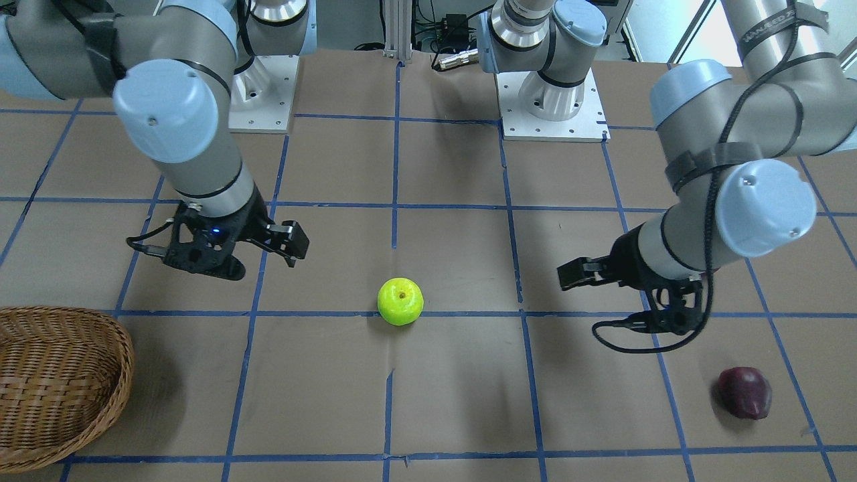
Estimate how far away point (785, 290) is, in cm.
91.1
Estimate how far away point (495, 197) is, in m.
0.991
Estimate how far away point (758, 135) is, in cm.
43.3
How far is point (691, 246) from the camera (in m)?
0.440
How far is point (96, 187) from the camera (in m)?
0.952
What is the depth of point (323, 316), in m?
0.839
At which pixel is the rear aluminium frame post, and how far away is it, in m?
(398, 45), 1.161 m
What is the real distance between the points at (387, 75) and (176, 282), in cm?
67.5
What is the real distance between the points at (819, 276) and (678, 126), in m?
0.760
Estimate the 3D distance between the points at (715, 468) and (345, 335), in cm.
64.5
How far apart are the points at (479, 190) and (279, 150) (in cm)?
45.1
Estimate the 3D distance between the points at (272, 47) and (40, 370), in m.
0.707
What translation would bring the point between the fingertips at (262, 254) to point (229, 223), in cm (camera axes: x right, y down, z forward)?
2.6, -3.7, -16.8
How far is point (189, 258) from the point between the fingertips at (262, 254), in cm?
18.0
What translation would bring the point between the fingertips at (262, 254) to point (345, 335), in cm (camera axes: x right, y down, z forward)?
9.1, 14.6, 15.6
